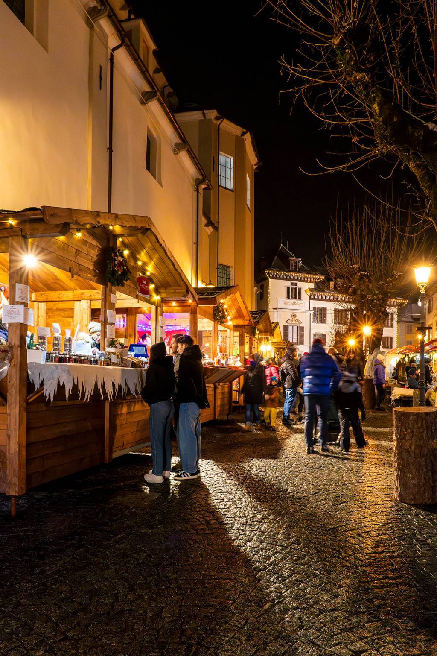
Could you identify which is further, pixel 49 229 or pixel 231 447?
pixel 231 447

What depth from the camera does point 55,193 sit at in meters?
9.95

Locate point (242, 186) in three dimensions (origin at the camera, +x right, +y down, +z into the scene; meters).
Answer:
(1.33, -7.89, 27.89)

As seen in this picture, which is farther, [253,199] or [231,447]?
[253,199]

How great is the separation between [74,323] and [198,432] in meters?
6.12

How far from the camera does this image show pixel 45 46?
9.57 m

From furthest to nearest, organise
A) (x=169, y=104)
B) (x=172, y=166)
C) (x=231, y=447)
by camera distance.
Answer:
(x=169, y=104), (x=172, y=166), (x=231, y=447)

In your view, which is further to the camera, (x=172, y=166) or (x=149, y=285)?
(x=172, y=166)

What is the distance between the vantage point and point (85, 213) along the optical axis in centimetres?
679

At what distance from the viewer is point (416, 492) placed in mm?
6070

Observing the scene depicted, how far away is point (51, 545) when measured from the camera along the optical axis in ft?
14.8

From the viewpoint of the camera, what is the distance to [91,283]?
1145 cm

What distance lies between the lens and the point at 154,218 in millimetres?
16438

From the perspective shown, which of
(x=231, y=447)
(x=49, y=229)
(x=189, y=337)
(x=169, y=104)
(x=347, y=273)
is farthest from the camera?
(x=347, y=273)

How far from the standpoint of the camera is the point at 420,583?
12.6 ft

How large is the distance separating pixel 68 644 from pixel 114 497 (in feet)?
10.6

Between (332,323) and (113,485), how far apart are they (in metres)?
61.4

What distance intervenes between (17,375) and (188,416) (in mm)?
2625

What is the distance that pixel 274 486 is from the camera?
269 inches

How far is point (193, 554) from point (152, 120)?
15.0 meters

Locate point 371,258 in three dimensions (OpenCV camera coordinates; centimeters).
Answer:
(842, -380, 2734)

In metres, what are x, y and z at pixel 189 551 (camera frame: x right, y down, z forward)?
(-0.26, 1.97, 4.39)

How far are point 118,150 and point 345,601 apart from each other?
1211 centimetres
